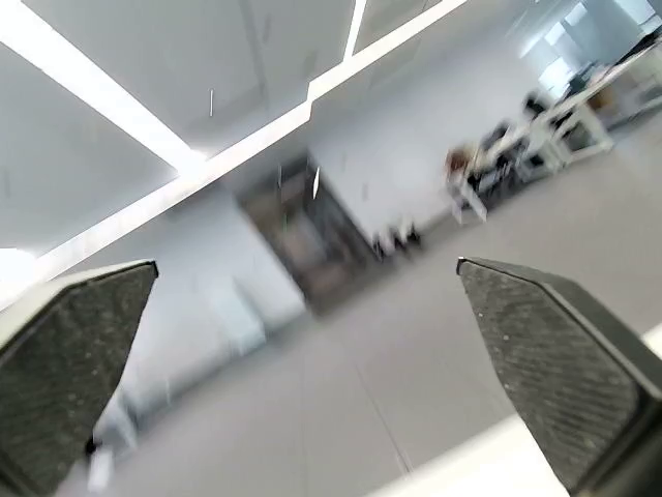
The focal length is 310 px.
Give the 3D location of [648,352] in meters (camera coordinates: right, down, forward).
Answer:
(0.049, 0.014, 0.048)

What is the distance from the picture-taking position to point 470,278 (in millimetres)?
91

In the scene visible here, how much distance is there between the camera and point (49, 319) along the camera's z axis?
55mm

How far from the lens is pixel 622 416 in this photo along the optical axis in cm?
4.5

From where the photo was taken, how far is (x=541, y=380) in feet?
0.207

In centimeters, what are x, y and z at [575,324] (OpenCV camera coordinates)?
(4.2, 1.1, 5.4)

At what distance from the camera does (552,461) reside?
0.200ft

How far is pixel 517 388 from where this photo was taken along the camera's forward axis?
7.1 cm

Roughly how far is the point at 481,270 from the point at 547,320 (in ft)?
0.084

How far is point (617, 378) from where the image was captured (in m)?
0.046

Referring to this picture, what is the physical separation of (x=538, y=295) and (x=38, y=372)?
92 mm

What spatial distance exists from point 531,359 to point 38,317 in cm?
9.4

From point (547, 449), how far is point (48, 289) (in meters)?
0.105

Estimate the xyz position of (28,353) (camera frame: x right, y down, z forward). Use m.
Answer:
(-0.049, 0.015, 0.050)

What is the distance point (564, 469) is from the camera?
5.7cm

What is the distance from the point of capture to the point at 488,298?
8.2 centimetres

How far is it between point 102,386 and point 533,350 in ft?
0.306
